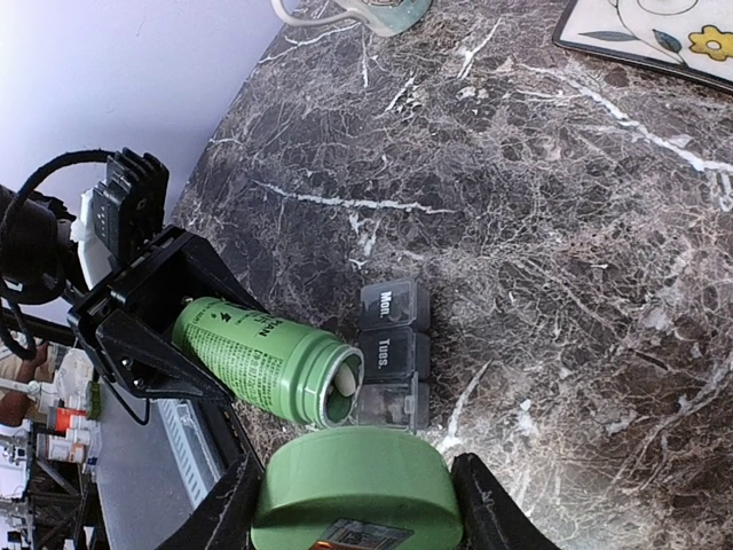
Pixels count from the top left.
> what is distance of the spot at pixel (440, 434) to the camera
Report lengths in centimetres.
20.0 cm
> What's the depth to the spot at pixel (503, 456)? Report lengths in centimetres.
17.2 cm
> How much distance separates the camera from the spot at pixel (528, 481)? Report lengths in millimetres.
159 mm
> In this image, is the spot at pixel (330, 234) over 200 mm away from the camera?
Yep
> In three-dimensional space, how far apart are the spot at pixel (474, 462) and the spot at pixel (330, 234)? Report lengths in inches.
9.8 in
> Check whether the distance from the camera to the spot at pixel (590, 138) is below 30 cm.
Yep
